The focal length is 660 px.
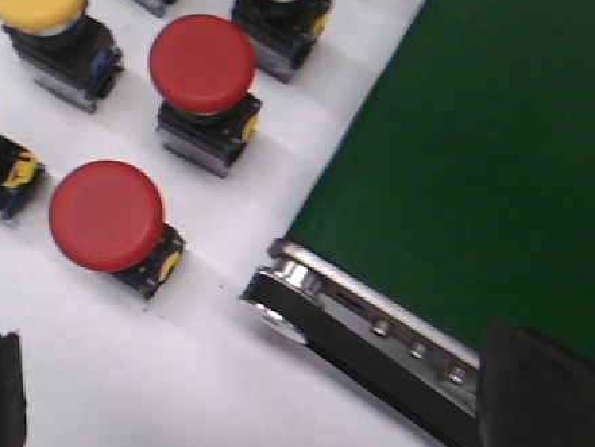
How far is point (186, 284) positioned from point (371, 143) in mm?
104

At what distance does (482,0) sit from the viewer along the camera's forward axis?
0.836ft

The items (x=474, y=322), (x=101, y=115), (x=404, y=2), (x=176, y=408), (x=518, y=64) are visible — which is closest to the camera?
(x=474, y=322)

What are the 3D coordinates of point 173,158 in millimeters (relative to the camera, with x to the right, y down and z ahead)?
(-57, -30, 300)

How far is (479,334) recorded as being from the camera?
221 millimetres

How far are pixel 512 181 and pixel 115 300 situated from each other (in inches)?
6.51

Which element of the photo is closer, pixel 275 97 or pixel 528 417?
pixel 528 417

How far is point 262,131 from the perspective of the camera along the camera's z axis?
0.31 m

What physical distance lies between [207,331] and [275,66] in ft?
0.41

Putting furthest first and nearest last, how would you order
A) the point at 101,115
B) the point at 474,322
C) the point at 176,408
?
1. the point at 101,115
2. the point at 176,408
3. the point at 474,322

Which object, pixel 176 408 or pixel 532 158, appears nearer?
pixel 532 158

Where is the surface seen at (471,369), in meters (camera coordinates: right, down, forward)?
(0.056, 0.047, 0.221)

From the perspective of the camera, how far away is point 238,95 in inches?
9.19

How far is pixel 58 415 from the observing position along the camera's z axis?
265 millimetres

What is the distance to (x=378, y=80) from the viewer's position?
0.25m

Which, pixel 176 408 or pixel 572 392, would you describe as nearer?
pixel 572 392

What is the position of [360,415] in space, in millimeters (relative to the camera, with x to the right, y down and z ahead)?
(26, 80, 279)

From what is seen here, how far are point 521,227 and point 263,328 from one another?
113 mm

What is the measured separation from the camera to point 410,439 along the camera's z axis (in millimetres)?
278

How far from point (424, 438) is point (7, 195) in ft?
0.64

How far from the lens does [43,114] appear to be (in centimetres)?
29.9

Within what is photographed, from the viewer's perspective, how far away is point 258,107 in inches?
10.59
